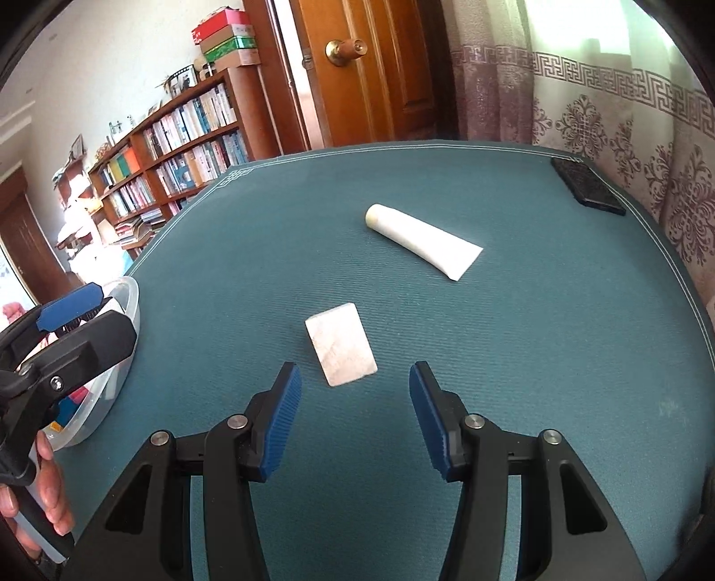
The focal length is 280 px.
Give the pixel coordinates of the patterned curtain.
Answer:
[648,148]

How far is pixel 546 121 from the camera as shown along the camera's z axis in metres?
0.328

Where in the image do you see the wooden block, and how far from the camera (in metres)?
(342,344), 0.152 metres

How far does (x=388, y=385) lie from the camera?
5.69 inches

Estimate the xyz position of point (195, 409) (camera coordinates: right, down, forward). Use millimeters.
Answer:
(-106, 75, 153)

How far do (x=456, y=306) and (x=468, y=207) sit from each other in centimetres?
13.5

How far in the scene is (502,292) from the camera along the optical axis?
6.70 inches

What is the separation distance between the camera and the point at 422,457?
113mm

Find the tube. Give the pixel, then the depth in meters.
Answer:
(422,242), 0.201 meters

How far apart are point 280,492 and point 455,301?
0.156 meters

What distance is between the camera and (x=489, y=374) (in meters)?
0.134

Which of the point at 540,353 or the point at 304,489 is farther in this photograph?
the point at 540,353

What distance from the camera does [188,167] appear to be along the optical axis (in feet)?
3.823

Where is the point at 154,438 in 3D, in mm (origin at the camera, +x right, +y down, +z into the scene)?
(-63, 44, 62)

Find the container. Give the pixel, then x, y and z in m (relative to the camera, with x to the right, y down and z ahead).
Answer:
(132, 291), at (-0.222, -0.007, 0.211)

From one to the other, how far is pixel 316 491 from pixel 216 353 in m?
0.123

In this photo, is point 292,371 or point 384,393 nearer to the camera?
point 292,371

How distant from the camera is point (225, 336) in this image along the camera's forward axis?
19.3cm

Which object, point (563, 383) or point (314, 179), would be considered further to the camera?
point (314, 179)

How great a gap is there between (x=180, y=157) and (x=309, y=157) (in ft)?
3.878

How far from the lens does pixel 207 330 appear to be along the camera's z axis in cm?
20.1
